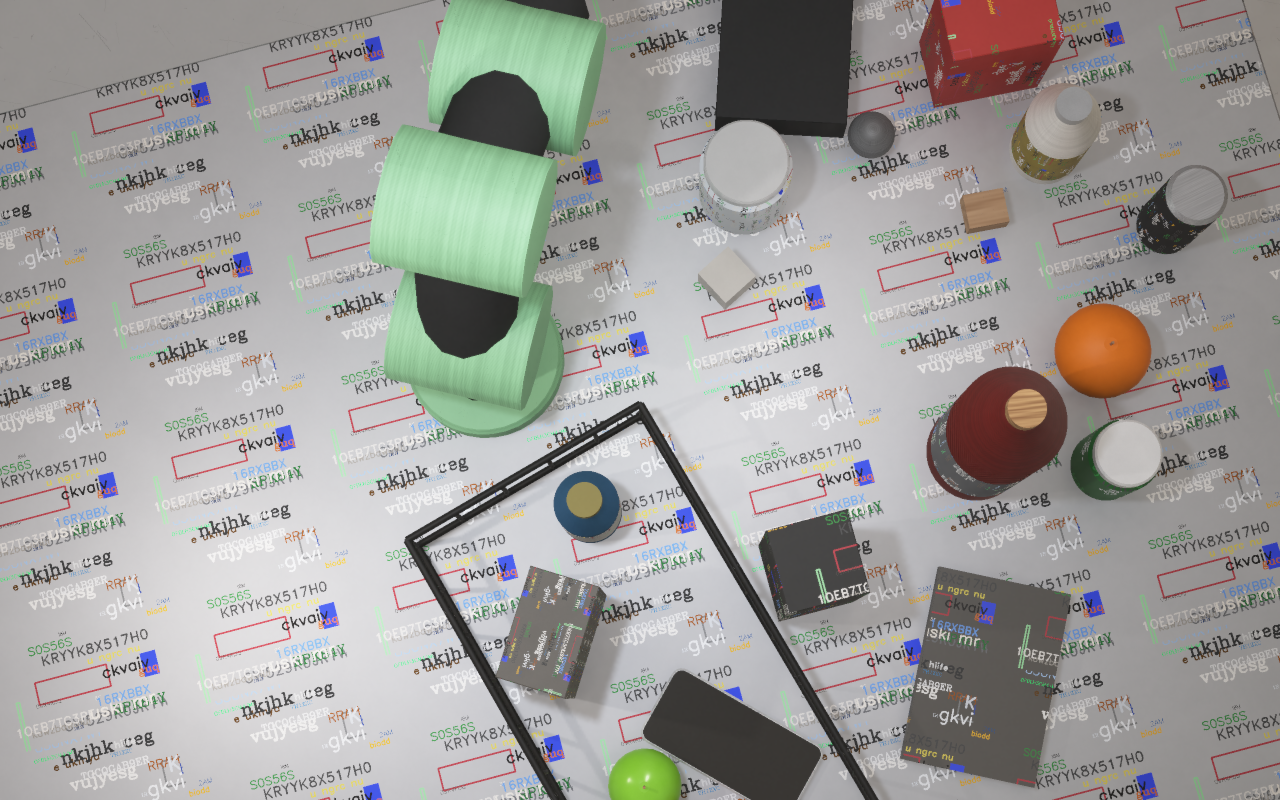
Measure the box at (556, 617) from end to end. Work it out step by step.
Physical size ~ 9.4 cm
Endpoints: (534, 688), (569, 578)
Size in pixels = sqrt((569 - 534)**2 + (688 - 578)**2) = 115 px
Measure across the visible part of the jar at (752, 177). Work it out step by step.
Physical size ~ 7.9 cm
Endpoints: (699, 177), (791, 177)
Size in pixels = 791 - 699 = 92 px
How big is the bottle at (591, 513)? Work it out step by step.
Physical size ~ 6.3 cm
Endpoints: (571, 474), (604, 539)
Size in pixels = sqrt((604 - 571)**2 + (539 - 474)**2) = 73 px
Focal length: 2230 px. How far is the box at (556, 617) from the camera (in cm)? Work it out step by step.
Distance from the camera = focal length * physical size / size in pixels = 2230 * 9.4 / 115 = 182.3 cm
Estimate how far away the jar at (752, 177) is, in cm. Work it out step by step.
Distance from the camera = focal length * physical size / size in pixels = 2230 * 7.9 / 92 = 191.5 cm
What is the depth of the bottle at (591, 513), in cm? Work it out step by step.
Distance from the camera = focal length * physical size / size in pixels = 2230 * 6.3 / 73 = 192.5 cm
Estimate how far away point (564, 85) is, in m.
1.696
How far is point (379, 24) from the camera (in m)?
2.070
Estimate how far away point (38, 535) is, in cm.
201.4
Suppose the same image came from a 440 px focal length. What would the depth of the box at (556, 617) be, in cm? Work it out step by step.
Distance from the camera = focal length * physical size / size in pixels = 440 * 9.4 / 115 = 36.0 cm
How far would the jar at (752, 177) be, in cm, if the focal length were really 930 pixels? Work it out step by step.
Distance from the camera = focal length * physical size / size in pixels = 930 * 7.9 / 92 = 79.9 cm
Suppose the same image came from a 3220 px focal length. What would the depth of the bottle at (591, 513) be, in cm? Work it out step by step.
Distance from the camera = focal length * physical size / size in pixels = 3220 * 6.3 / 73 = 277.9 cm
